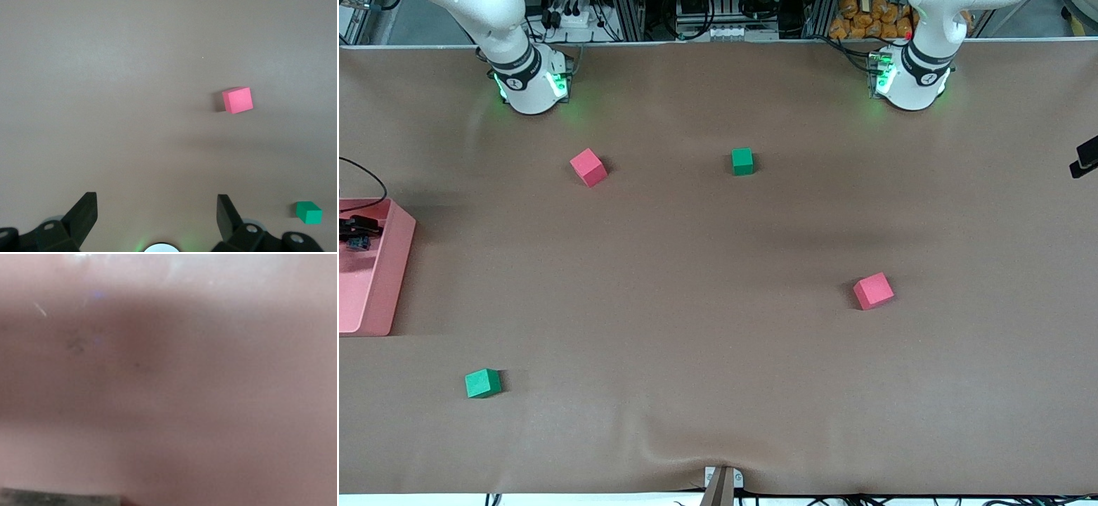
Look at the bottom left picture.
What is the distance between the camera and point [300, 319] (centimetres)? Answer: 13.5 centimetres.
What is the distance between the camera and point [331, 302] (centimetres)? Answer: 13.5 centimetres.
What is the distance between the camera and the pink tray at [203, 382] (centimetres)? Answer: 13.5 centimetres.
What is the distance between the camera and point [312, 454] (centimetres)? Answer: 14.2 centimetres.
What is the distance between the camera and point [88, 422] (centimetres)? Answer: 13.4 centimetres.
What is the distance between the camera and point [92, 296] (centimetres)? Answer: 12.8 centimetres.
